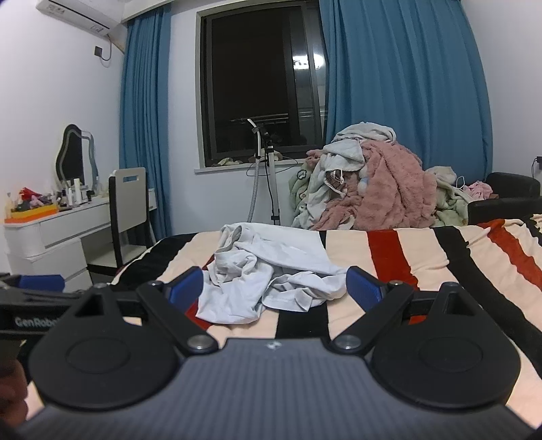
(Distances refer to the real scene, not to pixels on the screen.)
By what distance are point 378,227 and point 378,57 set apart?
133.2cm

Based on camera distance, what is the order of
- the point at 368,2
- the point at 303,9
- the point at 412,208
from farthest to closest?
the point at 303,9 > the point at 368,2 > the point at 412,208

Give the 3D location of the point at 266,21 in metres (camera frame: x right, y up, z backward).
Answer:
(-0.080, 1.636, -1.748)

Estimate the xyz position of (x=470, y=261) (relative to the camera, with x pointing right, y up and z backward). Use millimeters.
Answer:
(492, -131, -487)

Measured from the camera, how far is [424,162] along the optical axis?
1622 mm

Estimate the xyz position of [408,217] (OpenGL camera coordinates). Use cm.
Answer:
(68.0, -3.9, -116.6)

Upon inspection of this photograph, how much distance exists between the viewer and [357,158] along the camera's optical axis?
49.97 inches

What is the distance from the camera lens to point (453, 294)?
7.2cm

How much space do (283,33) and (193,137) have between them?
3.882ft

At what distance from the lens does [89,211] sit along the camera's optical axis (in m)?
1.142

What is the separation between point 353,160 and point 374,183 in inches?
7.50

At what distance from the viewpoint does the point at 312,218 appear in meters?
1.381

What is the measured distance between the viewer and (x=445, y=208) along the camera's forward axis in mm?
1201

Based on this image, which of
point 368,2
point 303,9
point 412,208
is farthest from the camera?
point 303,9

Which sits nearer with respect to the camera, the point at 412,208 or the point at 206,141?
the point at 412,208

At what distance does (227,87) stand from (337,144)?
3.657 feet

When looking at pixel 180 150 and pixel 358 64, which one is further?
pixel 180 150

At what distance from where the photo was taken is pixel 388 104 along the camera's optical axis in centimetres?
160.7

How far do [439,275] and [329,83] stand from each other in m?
1.556

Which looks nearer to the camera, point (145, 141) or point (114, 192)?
point (114, 192)

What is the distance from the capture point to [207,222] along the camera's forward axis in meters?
2.020

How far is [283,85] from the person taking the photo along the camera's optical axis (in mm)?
1867

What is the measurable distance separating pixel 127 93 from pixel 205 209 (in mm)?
1276
